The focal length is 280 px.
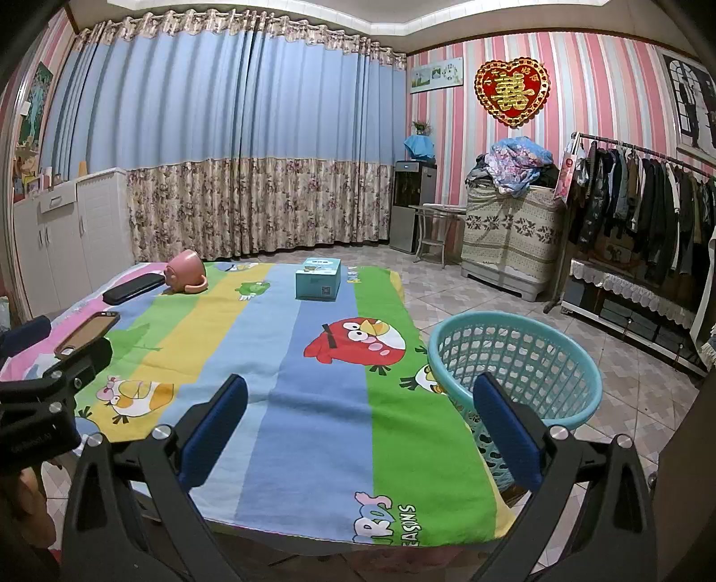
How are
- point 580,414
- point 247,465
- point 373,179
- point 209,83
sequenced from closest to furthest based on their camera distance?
point 247,465
point 580,414
point 209,83
point 373,179

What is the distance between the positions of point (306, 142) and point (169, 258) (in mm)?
1713

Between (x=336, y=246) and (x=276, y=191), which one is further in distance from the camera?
(x=336, y=246)

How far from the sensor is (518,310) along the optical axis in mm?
1662

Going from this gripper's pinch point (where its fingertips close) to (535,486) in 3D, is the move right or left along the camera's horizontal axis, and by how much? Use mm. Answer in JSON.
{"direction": "right", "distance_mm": 48}

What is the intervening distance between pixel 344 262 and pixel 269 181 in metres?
1.063

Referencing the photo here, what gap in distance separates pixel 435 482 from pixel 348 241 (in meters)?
3.011

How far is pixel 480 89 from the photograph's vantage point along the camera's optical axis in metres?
2.040

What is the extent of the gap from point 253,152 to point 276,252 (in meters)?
1.044

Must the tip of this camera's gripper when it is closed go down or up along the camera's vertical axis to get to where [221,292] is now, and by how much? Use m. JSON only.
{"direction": "up", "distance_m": 0.039}

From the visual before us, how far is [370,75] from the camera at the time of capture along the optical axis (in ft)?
8.005

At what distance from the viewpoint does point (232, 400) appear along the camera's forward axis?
90mm

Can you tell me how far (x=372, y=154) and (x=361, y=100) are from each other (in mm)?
656

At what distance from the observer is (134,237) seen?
1706mm

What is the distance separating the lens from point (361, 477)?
0.555 feet

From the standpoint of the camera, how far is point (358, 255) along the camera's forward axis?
9.044ft

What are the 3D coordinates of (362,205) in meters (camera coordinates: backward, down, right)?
(-2.992, -0.991, 0.038)

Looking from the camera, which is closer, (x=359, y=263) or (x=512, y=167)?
(x=512, y=167)

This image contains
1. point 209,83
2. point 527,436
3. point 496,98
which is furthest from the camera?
point 496,98

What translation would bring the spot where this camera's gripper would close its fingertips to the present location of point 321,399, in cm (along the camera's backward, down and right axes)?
(-11.1, 6.1, -3.6)

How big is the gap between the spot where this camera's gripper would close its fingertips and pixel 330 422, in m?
0.119

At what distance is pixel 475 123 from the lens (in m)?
2.244

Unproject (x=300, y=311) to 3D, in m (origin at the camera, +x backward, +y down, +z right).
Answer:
(-0.430, 0.029, -0.092)

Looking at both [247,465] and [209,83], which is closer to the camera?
[247,465]

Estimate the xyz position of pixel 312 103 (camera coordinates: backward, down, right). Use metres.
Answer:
(-2.260, -1.909, -0.474)

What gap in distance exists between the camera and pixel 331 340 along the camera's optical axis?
0.354m

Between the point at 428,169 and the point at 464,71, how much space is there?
50.20 inches
